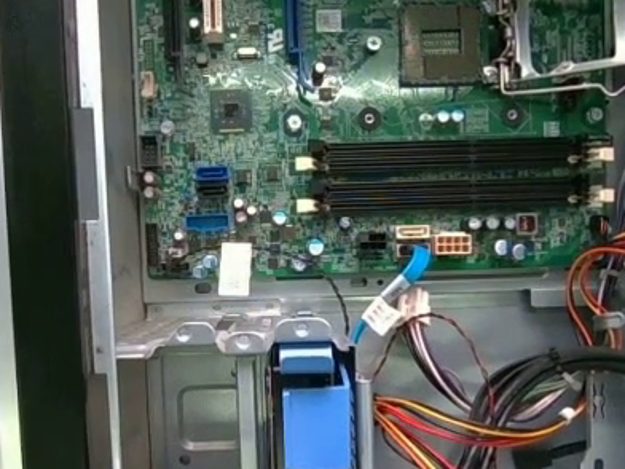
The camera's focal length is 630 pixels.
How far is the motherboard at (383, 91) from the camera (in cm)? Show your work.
Real size ≈ 23.8 cm
Edges: (139, 95), (600, 89)
Apparent size = sqrt((600 - 139)^2 + (95 - 89)^2) = 461 px
Depth = focal length * real size / apparent size = 630 * 23.8 / 461 = 32.5 cm
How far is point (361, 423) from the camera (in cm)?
20.6
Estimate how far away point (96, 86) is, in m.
0.178
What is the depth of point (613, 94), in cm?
30.7
